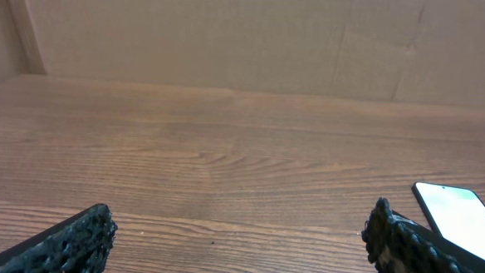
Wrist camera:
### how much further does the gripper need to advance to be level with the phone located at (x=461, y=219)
15.9 cm

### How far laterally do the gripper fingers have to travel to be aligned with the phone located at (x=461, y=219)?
right by 25.1 cm

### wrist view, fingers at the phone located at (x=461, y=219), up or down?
down

